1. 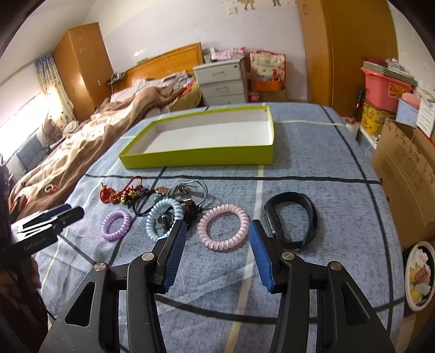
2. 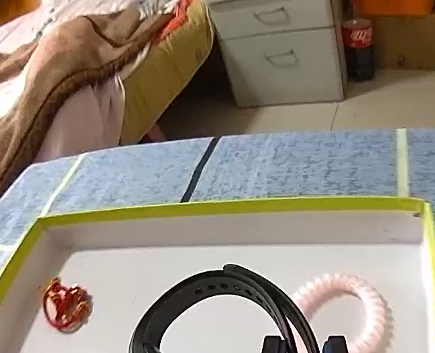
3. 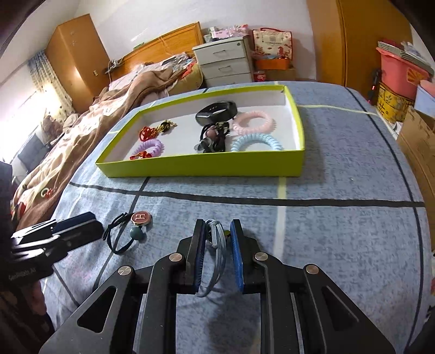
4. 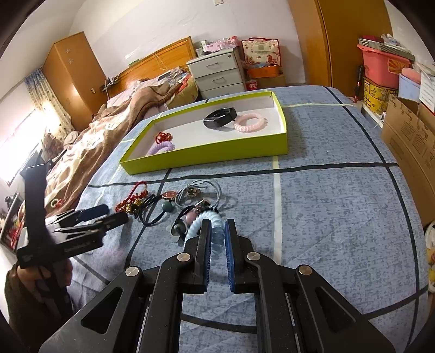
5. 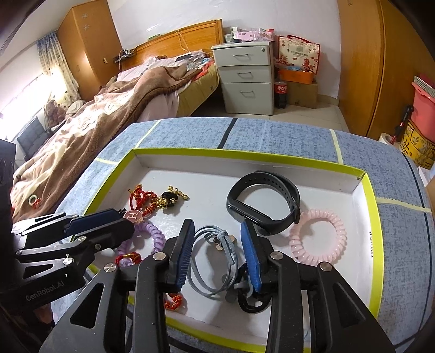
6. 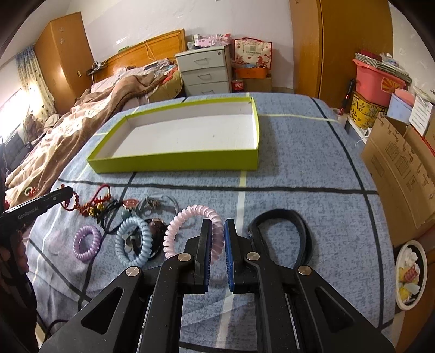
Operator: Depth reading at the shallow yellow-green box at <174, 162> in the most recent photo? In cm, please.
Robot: about 19.8 cm
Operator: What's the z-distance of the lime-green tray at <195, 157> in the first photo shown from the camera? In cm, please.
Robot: about 24.1 cm
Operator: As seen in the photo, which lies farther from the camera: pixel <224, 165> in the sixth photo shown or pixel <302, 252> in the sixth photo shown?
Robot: pixel <224, 165> in the sixth photo shown
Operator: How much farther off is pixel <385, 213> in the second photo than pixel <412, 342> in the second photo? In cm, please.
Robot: about 4.1 cm
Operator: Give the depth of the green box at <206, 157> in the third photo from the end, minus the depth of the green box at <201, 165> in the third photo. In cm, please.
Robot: 6.6 cm
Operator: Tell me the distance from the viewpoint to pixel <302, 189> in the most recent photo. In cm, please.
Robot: about 16.5 cm
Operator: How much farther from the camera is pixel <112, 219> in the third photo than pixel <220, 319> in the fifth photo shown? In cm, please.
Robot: 7.8 cm
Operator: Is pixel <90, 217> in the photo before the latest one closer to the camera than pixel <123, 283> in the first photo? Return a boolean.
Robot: false
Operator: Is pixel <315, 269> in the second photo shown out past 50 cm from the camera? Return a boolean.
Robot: false
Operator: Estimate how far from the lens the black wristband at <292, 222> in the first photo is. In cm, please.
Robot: about 15.6 cm
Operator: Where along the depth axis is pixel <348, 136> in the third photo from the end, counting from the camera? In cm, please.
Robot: about 17.7 cm
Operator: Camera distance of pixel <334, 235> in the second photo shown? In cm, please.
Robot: about 22.7 cm
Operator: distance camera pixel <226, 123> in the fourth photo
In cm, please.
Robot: about 26.6 cm
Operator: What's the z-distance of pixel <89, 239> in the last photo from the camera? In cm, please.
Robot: about 16.1 cm
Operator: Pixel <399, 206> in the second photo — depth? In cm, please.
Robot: about 20.3 cm
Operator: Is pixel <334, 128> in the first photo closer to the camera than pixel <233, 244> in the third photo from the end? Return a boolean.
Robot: false
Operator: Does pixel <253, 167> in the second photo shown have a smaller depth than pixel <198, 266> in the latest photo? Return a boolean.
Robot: false
